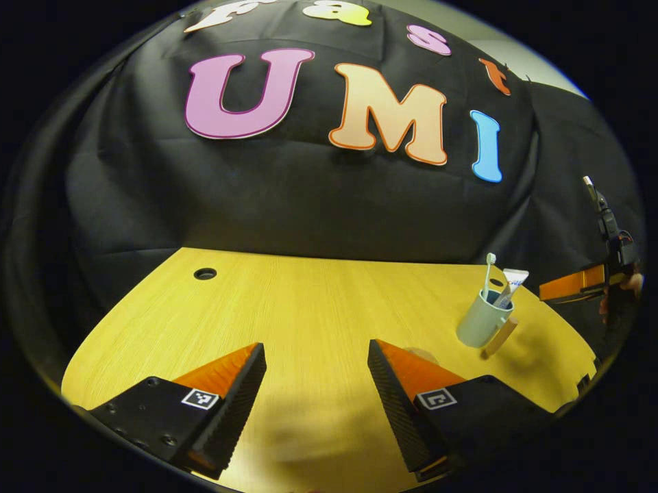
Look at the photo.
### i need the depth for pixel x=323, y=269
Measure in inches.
20.4 inches

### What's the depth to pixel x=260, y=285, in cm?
41.9 centimeters

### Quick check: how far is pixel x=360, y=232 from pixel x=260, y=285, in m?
0.289 meters

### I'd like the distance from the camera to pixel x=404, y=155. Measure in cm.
49.3 centimeters

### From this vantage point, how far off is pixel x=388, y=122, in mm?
451 millimeters

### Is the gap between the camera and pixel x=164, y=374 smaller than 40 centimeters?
yes

